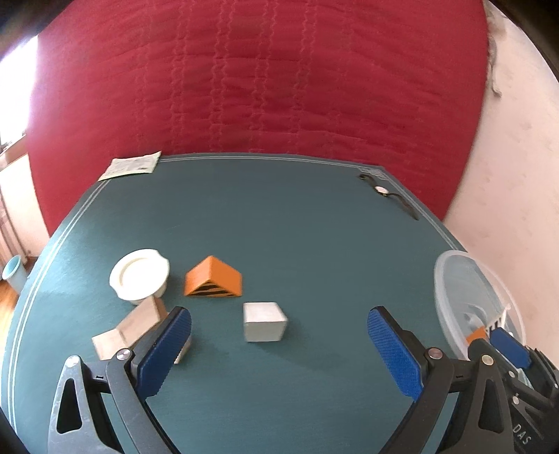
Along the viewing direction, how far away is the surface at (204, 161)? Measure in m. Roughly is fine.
0.44 meters
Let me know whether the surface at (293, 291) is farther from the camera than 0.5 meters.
no
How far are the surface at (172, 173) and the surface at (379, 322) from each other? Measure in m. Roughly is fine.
0.44 meters
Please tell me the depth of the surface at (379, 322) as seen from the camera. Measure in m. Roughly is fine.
0.09 meters
